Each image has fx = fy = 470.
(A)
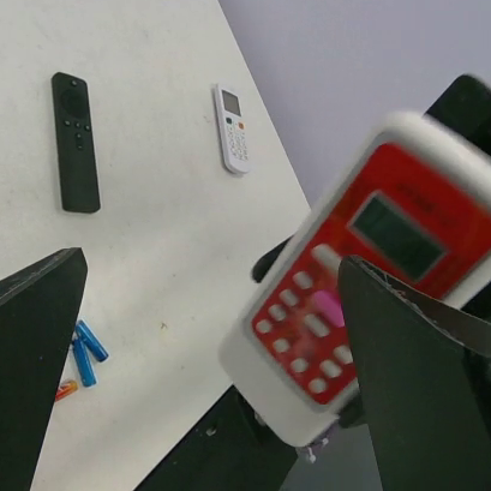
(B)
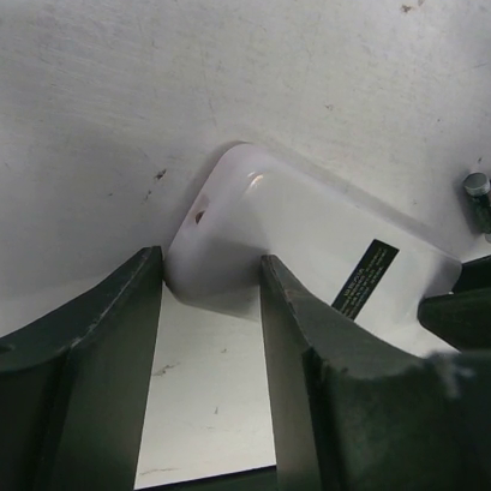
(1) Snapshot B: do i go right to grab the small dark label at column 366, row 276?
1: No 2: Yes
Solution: 2
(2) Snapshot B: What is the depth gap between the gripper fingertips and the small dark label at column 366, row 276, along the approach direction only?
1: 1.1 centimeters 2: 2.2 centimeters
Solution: 1
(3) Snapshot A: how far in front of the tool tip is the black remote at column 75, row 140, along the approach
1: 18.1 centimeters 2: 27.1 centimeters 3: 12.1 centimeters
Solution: 2
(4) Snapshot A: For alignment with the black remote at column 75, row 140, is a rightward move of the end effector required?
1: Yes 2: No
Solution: 2
